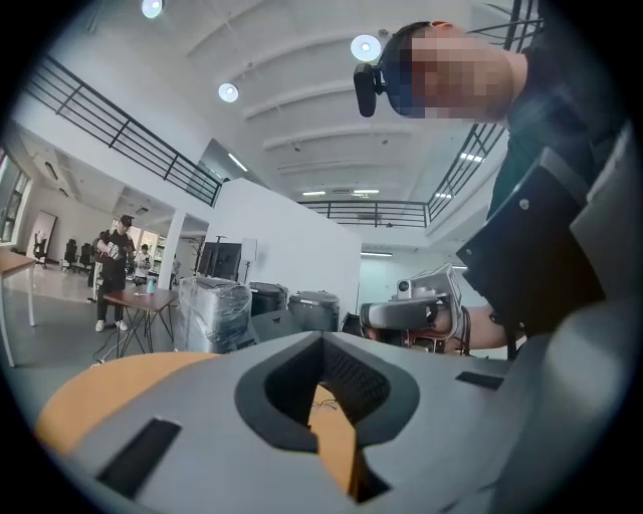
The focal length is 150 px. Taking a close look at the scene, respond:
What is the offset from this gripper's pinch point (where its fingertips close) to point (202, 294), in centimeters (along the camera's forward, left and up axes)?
(101.4, 107.4, -31.4)

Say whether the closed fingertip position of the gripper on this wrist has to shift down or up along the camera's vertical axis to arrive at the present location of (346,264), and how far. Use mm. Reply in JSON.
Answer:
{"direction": "down", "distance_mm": 137}

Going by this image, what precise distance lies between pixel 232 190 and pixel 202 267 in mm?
2369

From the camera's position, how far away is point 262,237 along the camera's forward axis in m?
3.16

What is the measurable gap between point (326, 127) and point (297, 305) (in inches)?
225.13

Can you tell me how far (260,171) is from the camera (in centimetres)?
561.6

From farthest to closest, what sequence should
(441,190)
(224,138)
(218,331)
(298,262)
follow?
(224,138), (441,190), (298,262), (218,331)

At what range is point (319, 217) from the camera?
9.580ft

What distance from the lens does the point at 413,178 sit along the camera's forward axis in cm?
519.4

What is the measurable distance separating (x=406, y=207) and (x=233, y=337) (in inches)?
199.92

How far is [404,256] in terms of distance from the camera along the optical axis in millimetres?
4880

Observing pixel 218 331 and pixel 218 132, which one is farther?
pixel 218 132

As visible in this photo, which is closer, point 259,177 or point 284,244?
point 284,244

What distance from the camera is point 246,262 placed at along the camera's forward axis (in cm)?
287.1

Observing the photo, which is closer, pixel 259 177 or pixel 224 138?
pixel 224 138

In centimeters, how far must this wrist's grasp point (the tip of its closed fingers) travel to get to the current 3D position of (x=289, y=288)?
277.6

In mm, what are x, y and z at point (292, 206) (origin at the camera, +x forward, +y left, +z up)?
(3135, 621, 1020)

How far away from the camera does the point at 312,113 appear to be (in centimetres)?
393.7

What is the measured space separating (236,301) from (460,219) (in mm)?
3609

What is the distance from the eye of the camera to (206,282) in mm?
1213

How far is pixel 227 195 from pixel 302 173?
12.491ft

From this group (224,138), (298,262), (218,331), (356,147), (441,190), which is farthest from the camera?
(356,147)

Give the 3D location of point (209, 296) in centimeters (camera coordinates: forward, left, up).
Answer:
(111.9, 98.1, -37.7)

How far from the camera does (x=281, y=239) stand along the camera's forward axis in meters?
3.02

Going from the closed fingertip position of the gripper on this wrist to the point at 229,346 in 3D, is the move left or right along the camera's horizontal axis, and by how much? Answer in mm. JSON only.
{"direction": "left", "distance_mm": 829}

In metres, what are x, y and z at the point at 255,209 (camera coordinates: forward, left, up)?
(3.402, 1.594, 1.073)

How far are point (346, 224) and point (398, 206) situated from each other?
68.69 inches
